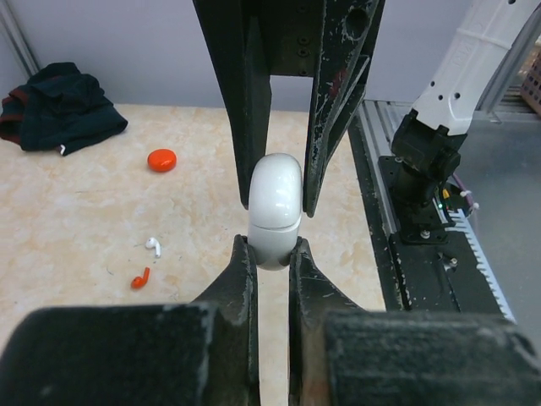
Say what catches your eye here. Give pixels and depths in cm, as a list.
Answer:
- white earbud (151, 244): 45.8 cm
- red earbud (139, 279): 41.7 cm
- orange case (161, 159): 56.6 cm
- table (76, 211): 50.3 cm
- white charging case (275, 211): 12.1 cm
- dark cloth (59, 106): 61.0 cm

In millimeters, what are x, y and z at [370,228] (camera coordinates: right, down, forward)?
(150, 40, 518)

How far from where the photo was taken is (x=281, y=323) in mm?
396

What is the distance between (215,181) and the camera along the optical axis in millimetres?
562

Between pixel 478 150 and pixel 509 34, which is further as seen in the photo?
pixel 478 150

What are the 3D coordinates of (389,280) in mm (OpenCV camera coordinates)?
(158, 106, 455)

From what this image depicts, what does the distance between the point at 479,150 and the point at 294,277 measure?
686mm

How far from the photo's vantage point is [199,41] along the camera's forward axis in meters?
0.664

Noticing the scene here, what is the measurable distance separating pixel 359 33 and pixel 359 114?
64.9cm

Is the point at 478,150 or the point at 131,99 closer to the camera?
the point at 478,150

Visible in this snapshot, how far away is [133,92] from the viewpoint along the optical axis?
0.749 meters

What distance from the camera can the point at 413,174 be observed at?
49.0cm

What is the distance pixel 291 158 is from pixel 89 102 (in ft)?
2.162

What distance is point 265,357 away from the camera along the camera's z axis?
1.209 ft

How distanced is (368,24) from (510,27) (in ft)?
1.120

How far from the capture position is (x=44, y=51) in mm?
697

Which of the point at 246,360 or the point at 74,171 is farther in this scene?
the point at 74,171

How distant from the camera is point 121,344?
0.106 ft
